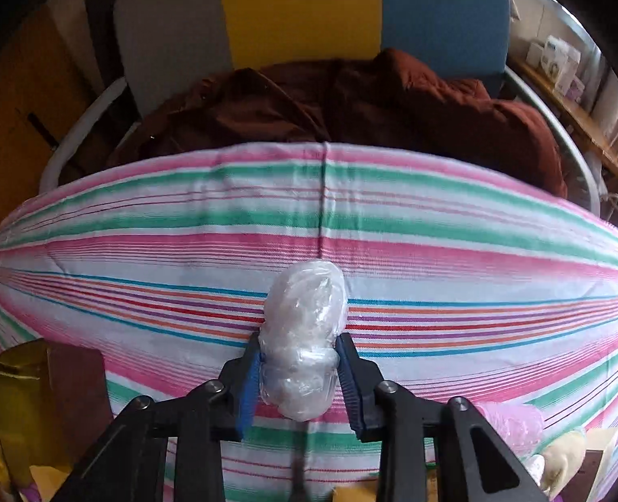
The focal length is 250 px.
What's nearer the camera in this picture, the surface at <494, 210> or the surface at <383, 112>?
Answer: surface at <494, 210>
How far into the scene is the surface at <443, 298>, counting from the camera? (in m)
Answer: 0.138
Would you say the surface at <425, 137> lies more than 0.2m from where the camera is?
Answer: yes
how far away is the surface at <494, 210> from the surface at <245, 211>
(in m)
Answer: 0.201
